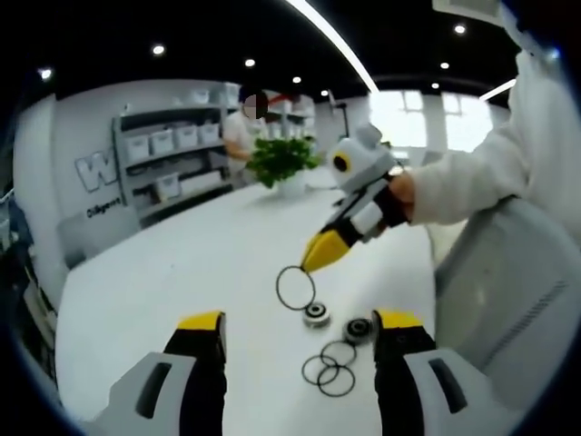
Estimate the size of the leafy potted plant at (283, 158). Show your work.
Physical size ≈ 25.8 cm
Opposite edges: (268, 187), (294, 139)
Size in pixels = sqrt((294 - 268)^2 + (187 - 139)^2) = 55 px
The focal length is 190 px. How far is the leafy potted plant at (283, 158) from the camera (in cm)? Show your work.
Depth = focal length * physical size / size in pixels = 190 * 25.8 / 55 = 89.1 cm
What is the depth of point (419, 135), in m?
3.804
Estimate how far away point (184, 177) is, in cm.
246.9
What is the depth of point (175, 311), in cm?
28.6
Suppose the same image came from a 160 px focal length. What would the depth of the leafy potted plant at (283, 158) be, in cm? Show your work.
Depth = focal length * physical size / size in pixels = 160 * 25.8 / 55 = 75.1 cm
